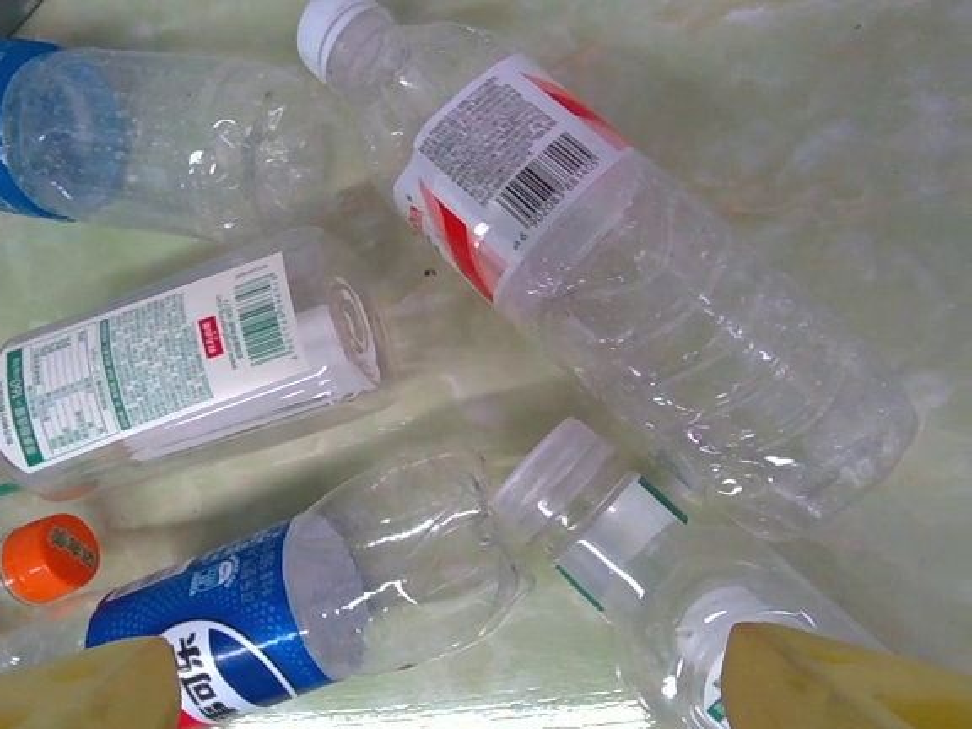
If the arm carries something sideways from the white-labelled bottle located at (x=741, y=383) to the orange cap located at (x=48, y=557), which direction does it move across the picture, right or left? left
To guard the white-labelled bottle located at (x=741, y=383) against a sideways collision with the orange cap located at (x=48, y=557), on which side of the white-labelled bottle located at (x=741, y=383) should a bumper go, left or right? left
